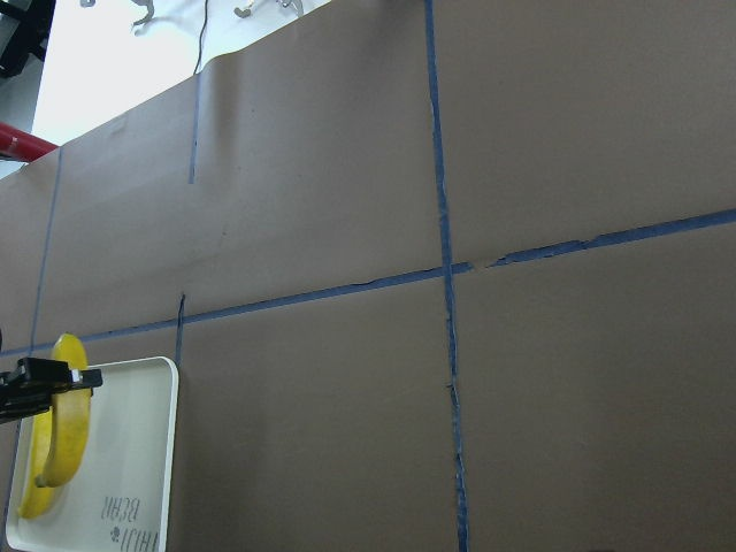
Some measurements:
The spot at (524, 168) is 0 mm above the table.
